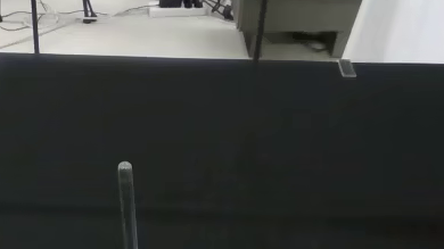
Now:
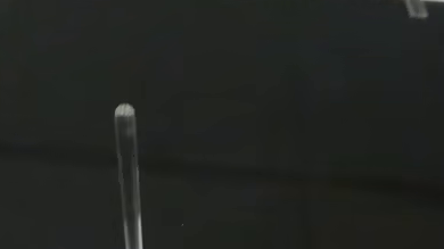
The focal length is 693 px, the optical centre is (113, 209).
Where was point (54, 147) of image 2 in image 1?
[49, 203]
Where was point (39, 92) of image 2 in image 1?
[32, 158]
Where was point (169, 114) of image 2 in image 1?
[144, 170]
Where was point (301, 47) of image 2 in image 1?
[251, 109]
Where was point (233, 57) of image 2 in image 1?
[195, 120]
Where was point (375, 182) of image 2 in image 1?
[319, 217]
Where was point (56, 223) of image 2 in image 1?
out of view
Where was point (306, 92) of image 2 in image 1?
[258, 146]
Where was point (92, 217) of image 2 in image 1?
out of view
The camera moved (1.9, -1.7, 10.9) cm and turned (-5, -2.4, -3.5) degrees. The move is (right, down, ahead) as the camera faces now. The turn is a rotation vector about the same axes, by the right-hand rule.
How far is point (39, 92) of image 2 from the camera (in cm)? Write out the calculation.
In image 1: (32, 158)
Lens distortion: small
Corrected for the turn = (32, 158) rotated by (5, 2.4, 3.5) degrees = (66, 93)
Shift in x = 66 − 39 = 27 px
Pixels from centre = 66 − 113 = -47 px
Depth = (focal length × move right − pixels from centre × move ahead) ÷ shift = (693 × 1.9 − (-47) × 10.9) ÷ 27 = (1316.7 − (-512.3)) ÷ 27 = 1829 ÷ 27 = 67.7 cm
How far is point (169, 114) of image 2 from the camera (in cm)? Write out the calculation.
In image 1: (144, 170)
Lens distortion: small
Corrected for the turn = (144, 170) rotated by (5, 2.4, 3.5) degrees = (178, 112)
Shift in x = 178 − 169 = 9 px, too small to triangulate
Depth by eye ≈ 66.6 cm
